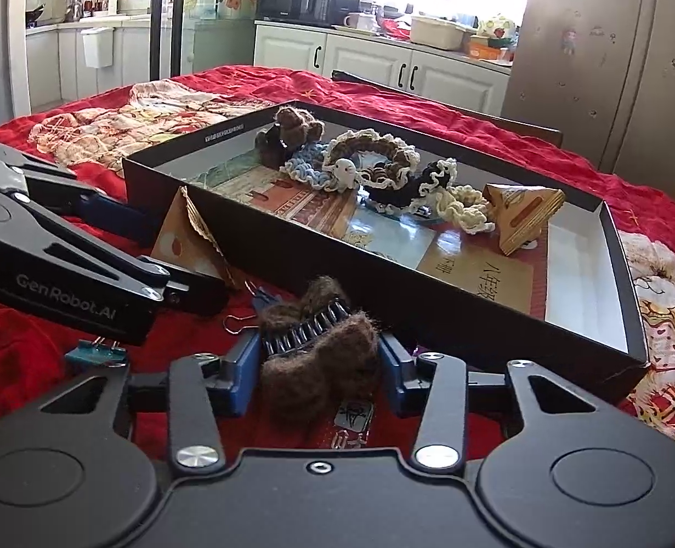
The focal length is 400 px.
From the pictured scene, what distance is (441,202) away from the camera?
26.4cm

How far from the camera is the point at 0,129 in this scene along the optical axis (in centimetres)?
35.1

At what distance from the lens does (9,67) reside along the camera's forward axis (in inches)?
36.31

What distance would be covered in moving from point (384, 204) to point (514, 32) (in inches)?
70.48

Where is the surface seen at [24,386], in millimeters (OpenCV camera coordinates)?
(-132, 52, 132)

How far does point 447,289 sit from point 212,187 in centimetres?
19.3

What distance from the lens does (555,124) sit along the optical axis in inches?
46.12

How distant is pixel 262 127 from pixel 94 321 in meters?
0.292

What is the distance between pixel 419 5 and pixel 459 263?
215.4cm

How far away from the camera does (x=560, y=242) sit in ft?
0.964

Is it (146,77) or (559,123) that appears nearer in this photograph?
(559,123)

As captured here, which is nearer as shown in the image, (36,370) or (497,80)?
(36,370)

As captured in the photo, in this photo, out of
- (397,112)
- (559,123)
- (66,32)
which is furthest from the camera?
(66,32)

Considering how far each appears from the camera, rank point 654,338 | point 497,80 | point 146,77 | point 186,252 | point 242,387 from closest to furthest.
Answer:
1. point 242,387
2. point 186,252
3. point 654,338
4. point 497,80
5. point 146,77

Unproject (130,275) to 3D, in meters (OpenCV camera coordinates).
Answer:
(-0.071, 0.002, 0.129)

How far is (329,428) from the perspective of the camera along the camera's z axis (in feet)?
0.467

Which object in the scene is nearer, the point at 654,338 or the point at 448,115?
the point at 654,338

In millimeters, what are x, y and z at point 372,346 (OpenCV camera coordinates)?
(11, 22, 123)

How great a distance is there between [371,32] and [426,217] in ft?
5.641

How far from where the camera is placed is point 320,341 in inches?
5.00

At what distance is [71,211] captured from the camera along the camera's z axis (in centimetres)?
18.3

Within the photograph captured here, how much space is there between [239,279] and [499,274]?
0.159 meters

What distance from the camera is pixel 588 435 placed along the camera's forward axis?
58mm
